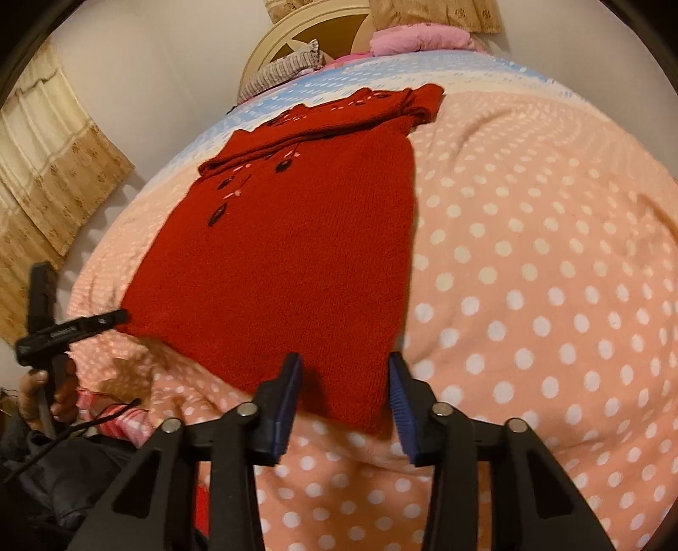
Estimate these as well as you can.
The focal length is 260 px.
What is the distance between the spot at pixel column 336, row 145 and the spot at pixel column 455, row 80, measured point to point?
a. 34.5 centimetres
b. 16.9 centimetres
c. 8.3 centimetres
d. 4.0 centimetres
a.
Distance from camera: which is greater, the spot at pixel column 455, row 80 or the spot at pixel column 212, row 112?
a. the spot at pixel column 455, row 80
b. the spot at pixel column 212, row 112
b.
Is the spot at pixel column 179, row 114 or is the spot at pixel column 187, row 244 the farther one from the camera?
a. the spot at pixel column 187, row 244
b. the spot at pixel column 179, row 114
b.
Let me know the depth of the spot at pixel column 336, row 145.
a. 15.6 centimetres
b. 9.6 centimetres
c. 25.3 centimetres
c.
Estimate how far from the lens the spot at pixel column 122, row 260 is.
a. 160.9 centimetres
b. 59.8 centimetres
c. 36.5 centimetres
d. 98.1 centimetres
c.
